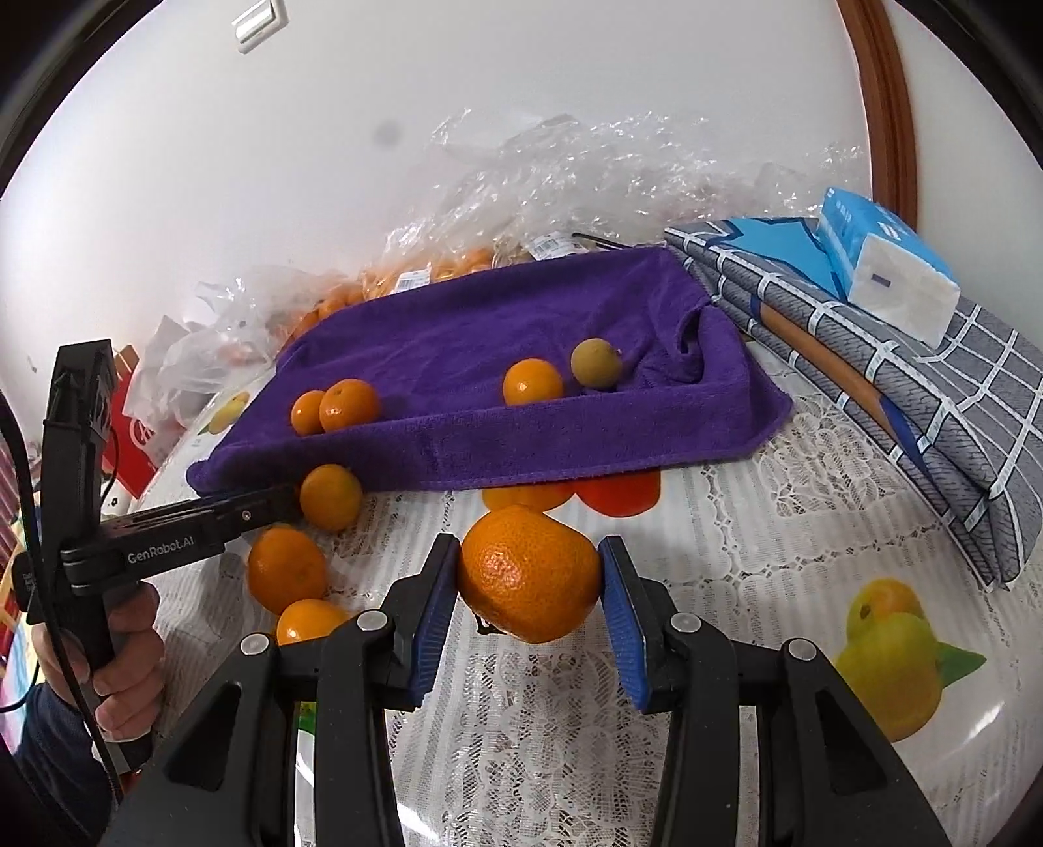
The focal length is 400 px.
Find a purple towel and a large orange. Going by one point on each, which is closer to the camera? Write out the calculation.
Purple towel: at (436, 351), depth ≈ 30.8 cm
Large orange: at (527, 574), depth ≈ 10.0 cm
Compare the depths: 10.0 < 30.8
Closer: large orange
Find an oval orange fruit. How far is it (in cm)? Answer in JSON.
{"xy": [331, 492], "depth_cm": 18.2}
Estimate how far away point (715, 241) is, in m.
0.240
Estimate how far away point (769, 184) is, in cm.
33.6
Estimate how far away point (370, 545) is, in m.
0.185
